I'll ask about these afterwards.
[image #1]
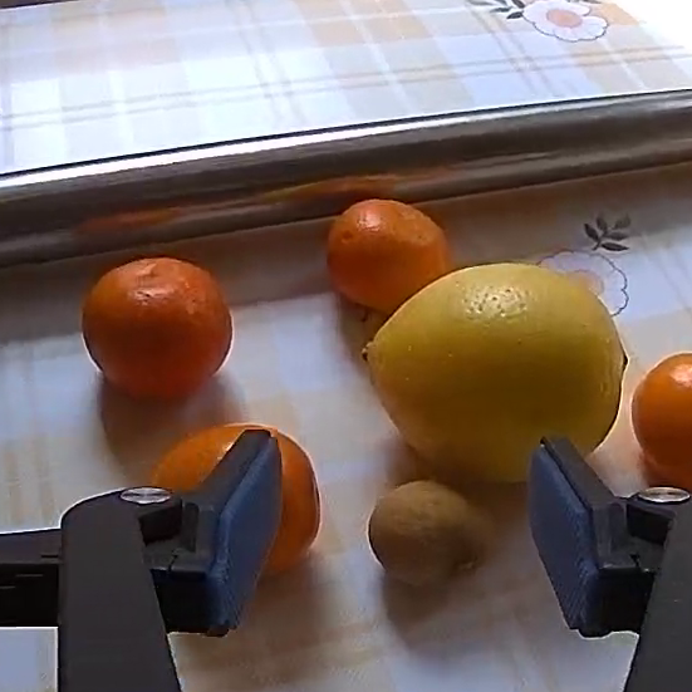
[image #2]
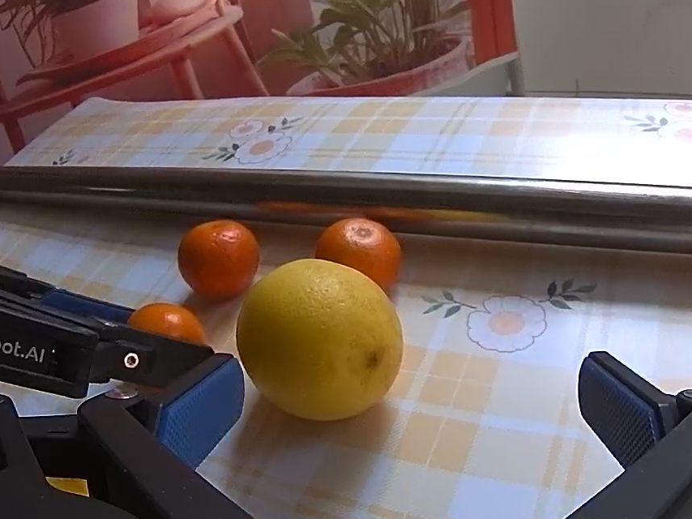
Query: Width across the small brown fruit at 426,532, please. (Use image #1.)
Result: 2.6 cm
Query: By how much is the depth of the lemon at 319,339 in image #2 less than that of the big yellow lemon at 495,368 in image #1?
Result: 3.1 cm
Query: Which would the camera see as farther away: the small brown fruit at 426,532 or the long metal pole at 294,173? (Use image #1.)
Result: the long metal pole
